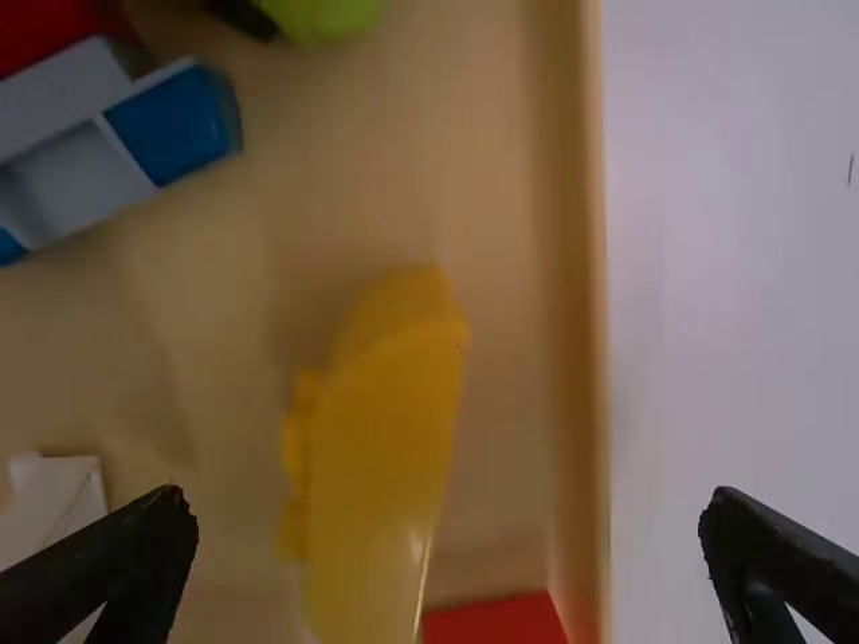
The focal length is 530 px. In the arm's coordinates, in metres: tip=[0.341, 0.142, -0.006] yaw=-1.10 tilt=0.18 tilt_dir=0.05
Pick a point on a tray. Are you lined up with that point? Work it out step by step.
Tray: pixel (580, 267)
Going straight down, the gripper lands at: (443, 517)
Offset right in the picture ≈ 0.027 m
Offset up in the picture ≈ 0.042 m
Picture right, in the arm's axes = (cos(yaw), sin(yaw)) = (cos(-1.10), sin(-1.10)) = (0.454, -0.891)
Picture up, in the arm's axes = (-sin(yaw), cos(yaw)) = (0.891, 0.454)
Move = offset right * picture right + offset up * picture up = 0.027 * (0.454, -0.891) + 0.042 * (0.891, 0.454) = (0.050, -0.005) m
Target = tip + move = (0.341, 0.142) + (0.050, -0.005) = (0.391, 0.137) m
Length of the move = sqrt(0.050^2 + (-0.005)^2) = 0.050 m
Lined up (within 0.02 m)? 0.050 >= 0.02, so no
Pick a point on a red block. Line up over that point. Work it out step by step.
Red block: pixel (498, 623)
Going straight down, the gripper lands at: (443, 517)
Offset right in the picture ≈ 0.013 m
Offset up in the picture ≈ -0.041 m
Picture right, in the arm's axes = (cos(yaw), sin(yaw)) = (cos(-1.10), sin(-1.10)) = (0.454, -0.891)
Picture up, in the arm's axes = (-sin(yaw), cos(yaw)) = (0.891, 0.454)
Move = offset right * picture right + offset up * picture up = 0.013 * (0.454, -0.891) + (-0.041) * (0.891, 0.454) = (-0.031, -0.030) m
Target = tip + move = (0.341, 0.142) + (-0.031, -0.030) = (0.310, 0.112) m
Length of the move = sqrt((-0.031)^2 + (-0.030)^2) = 0.043 m
Already lined up (within 0.02 m)? 0.043 >= 0.02, so no
